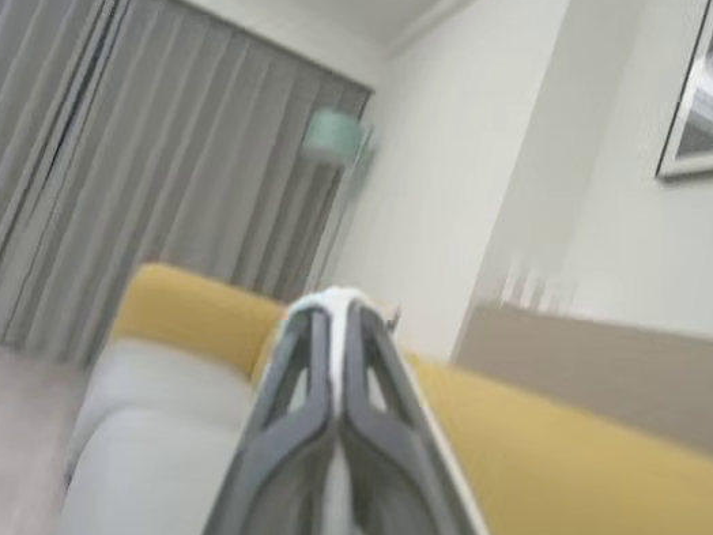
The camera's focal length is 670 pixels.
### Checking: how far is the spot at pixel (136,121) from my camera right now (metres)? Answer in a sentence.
In this image, the depth of the spot at pixel (136,121) is roughly 3.52 m.

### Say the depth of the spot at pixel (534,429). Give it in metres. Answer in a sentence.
The camera sees the spot at pixel (534,429) at a depth of 1.11 m.

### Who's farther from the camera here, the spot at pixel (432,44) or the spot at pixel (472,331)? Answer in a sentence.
Of the two, the spot at pixel (432,44) and the spot at pixel (472,331), the farther is the spot at pixel (432,44).

